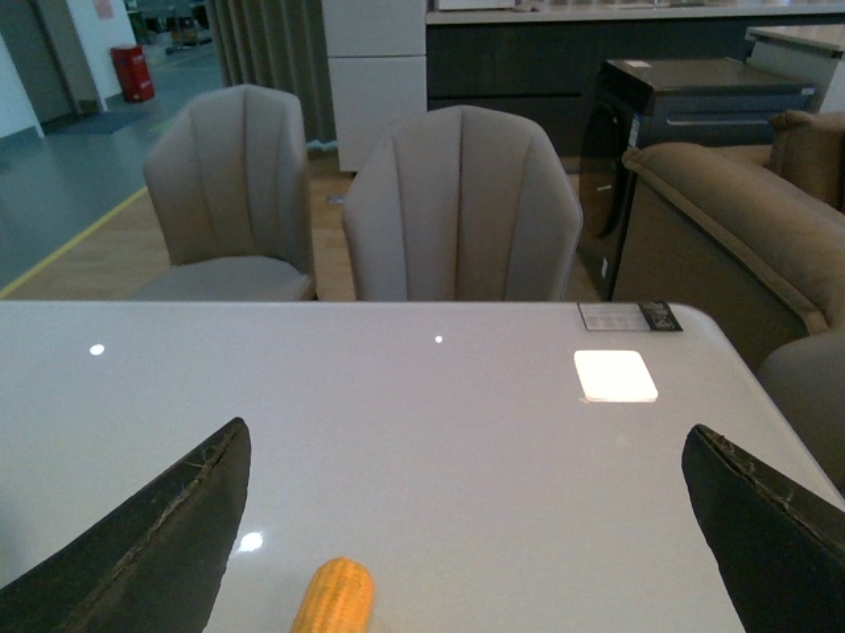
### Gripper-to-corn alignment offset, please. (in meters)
About 0.068 m left and 0.279 m down.

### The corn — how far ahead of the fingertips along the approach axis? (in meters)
Approx. 0.137 m.

